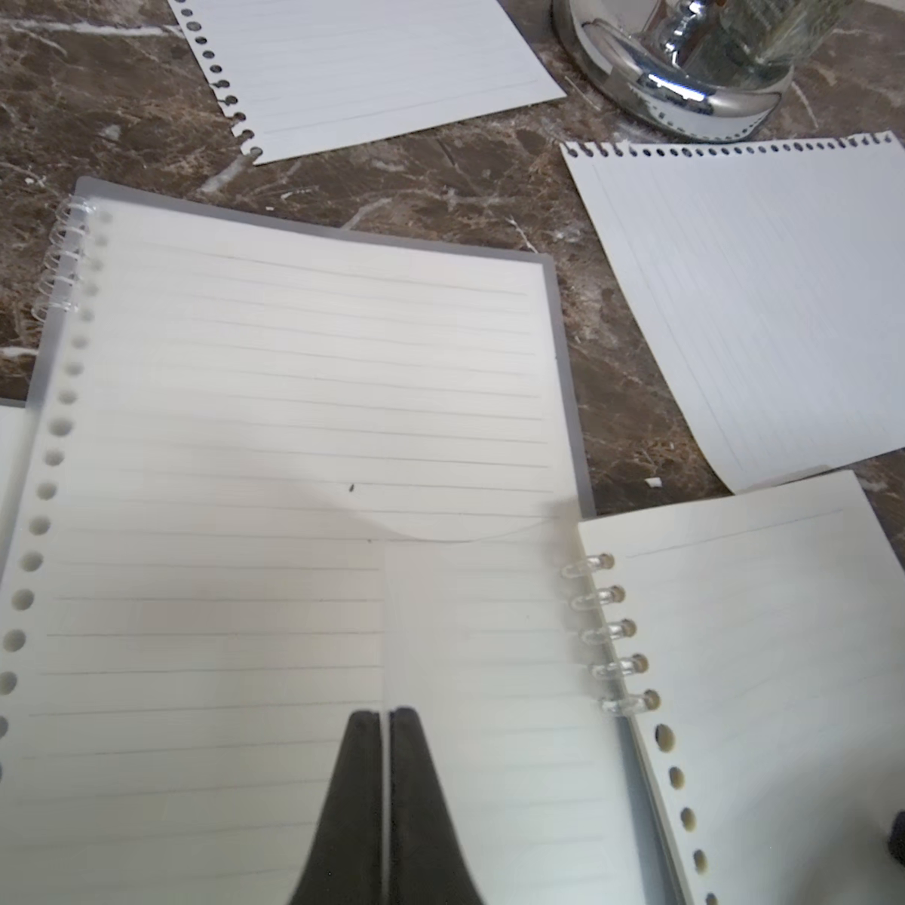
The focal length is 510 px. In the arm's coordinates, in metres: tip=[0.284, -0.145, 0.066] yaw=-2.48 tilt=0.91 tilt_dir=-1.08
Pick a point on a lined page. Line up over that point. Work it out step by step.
Lined page: at (326, 73)
Where the gripper would land: (339, 722)
Gap right in the picture ~ -0.014 m
Gap up in the picture ~ 0.260 m
Picture right, in the arm's axes = (cos(yaw), sin(yaw)) = (cos(-2.48), sin(-2.48)) = (-0.789, -0.614)
Picture up, in the arm's axes = (-sin(yaw), cos(yaw)) = (0.614, -0.789)
Move = gap right * picture right + gap up * picture up = -0.014 * (-0.789, -0.614) + 0.260 * (0.614, -0.789) = (0.171, -0.197) m
New position = tip + move = (0.284, -0.145) + (0.171, -0.197) = (0.455, -0.342) m
Length of the move = sqrt(0.171**2 + (-0.197)**2) = 0.261 m
Lined up to begin with (within 0.02 m)? 0.261 >= 0.02, so no
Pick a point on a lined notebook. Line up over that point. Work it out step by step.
Lined notebook: at (814, 727)
Where the gripper would land: (339, 722)
Gap right in the picture ~ 0.160 m
Gap up in the picture ~ -0.004 m
Picture right, in the arm's axes = (cos(yaw), sin(yaw)) = (cos(-2.48), sin(-2.48)) = (-0.789, -0.614)
Picture up, in the arm's axes = (-sin(yaw), cos(yaw)) = (0.614, -0.789)
Move = gap right * picture right + gap up * picture up = 0.160 * (-0.789, -0.614) + (-0.004) * (0.614, -0.789) = (-0.129, -0.095) m
New position = tip + move = (0.284, -0.145) + (-0.129, -0.095) = (0.155, -0.240) m
Length of the move = sqrt((-0.129)**2 + (-0.095)**2) = 0.160 m
Lined up to begin with (within 0.02 m)? 0.160 >= 0.02, so no
